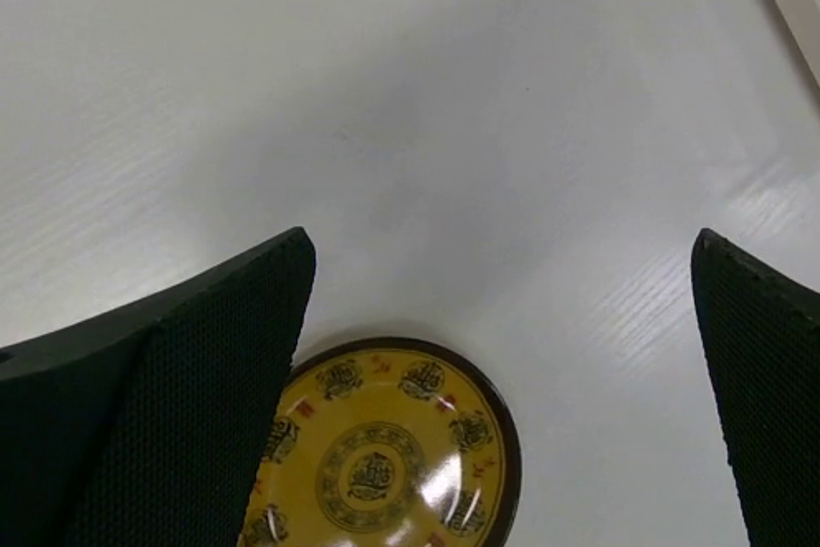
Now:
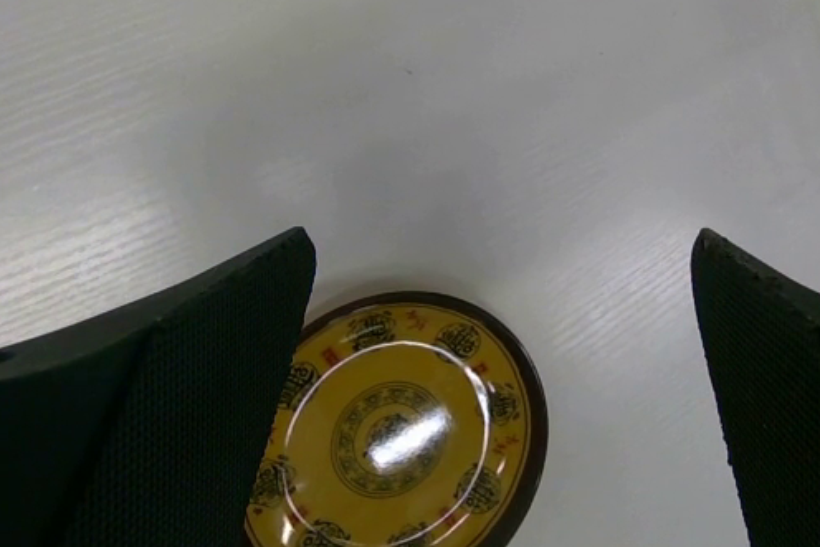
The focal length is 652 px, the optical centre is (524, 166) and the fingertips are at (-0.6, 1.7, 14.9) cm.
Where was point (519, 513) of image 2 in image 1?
[504, 532]
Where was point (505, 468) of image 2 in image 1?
[484, 490]
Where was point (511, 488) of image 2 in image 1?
[494, 508]
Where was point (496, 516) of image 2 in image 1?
[483, 536]
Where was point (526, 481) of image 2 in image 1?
[507, 501]
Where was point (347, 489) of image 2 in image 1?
[336, 528]
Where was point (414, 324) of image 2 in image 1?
[379, 368]
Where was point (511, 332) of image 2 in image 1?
[472, 363]
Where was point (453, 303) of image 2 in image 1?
[417, 344]
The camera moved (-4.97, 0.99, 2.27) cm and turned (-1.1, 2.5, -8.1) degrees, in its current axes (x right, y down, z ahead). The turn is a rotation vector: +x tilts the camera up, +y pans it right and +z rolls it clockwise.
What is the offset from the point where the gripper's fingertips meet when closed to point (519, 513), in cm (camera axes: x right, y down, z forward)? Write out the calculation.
In image 1: (504, 532)
Lens distortion: small
Without the rotation = (504, 532) rotated by (1.1, -2.5, 8.1) degrees = (426, 509)
Shift in x = 426 - 519 = -93 px
Pixels from centre = 426 - 524 = -98 px
Depth = (focal length · move right - pixels from centre · move ahead) / shift = (652 · (-4.97) - (-98) · 2.27) / (-93) = (-3240.44 - (-222.46)) / (-93) = -3017.98 / (-93) = 32.5 cm
Right of the camera ≈ -0.2 cm
Down from the camera ≈ 17.5 cm
Offset = (right, down, depth) - fingertips = (-0.2, 17.5, 32.5) - (-0.6, 1.7, 14.9) = (0.4, 15.8, 17.6) cm
Between the fingers? no
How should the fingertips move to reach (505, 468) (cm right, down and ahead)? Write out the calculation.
In image 1: (484, 490)
Lens distortion: small
Without the rotation = (484, 490) rotated by (1.1, -2.5, 8.1) degrees = (412, 465)
Shift in x = 412 - 505 = -93 px
Pixels from centre = 412 - 524 = -112 px
Depth = (focal length · move right - pixels from centre · move ahead) / shift = (652 · (-4.97) - (-112) · 2.27) / (-93) = (-3240.44 - (-254.24)) / (-93) = -2986.2 / (-93) = 32.1 cm
Right of the camera = (x - centre x) · depth / focal length = (505 - 524) · 32.1 / 652 = -0.9 cm
Down from the camera = (y - centre y) · depth / focal length = (468 - 166) · 32.1 / 652 = 14.9 cm
Offset = (right, down, depth) - fingertips = (-0.9, 14.9, 32.1) - (-0.6, 1.7, 14.9) = (-0.3, 13.2, 17.2) cm
Between the fingers? no
